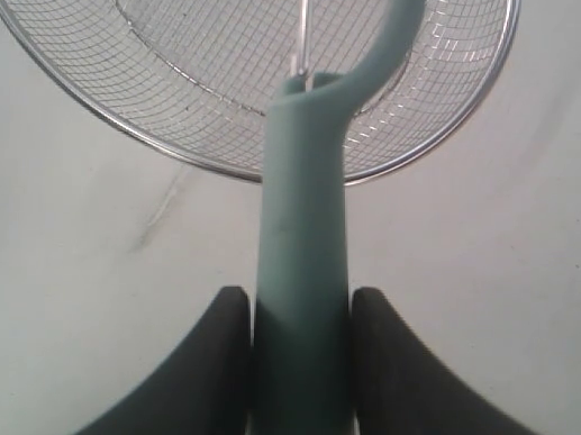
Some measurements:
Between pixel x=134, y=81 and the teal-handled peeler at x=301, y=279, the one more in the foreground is the teal-handled peeler at x=301, y=279.
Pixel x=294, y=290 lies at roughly 11cm from the camera.
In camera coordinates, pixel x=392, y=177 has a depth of 31cm.
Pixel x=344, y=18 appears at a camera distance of 32cm.
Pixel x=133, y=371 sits 33cm from the camera.
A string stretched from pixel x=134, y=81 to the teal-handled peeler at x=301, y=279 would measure 28cm.
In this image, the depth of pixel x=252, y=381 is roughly 10cm.
